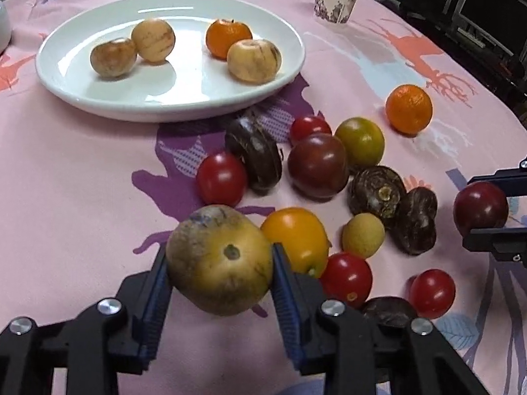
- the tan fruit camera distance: 0.10 m
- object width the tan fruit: 0.04 m
